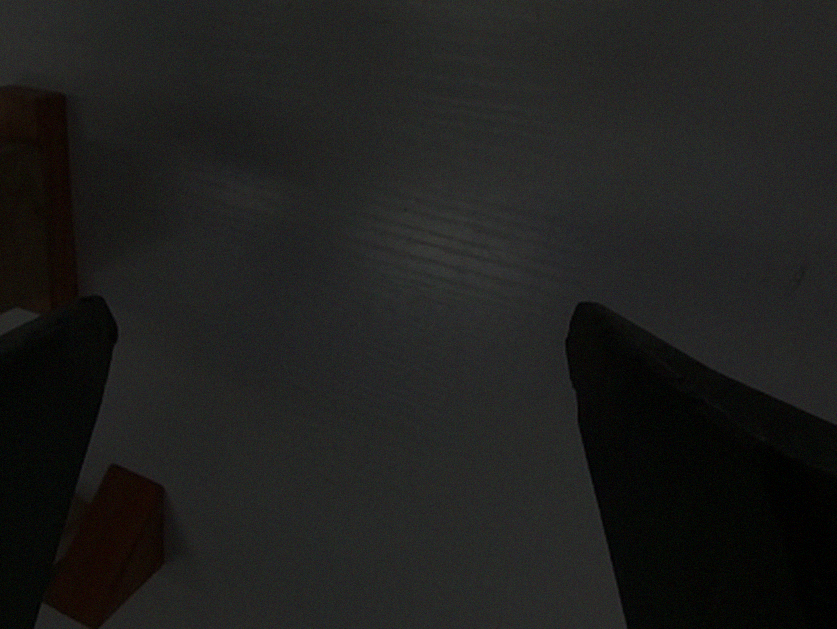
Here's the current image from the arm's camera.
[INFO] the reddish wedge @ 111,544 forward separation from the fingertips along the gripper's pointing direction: 2.6 cm
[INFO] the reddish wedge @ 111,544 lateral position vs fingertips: 10.0 cm to the left
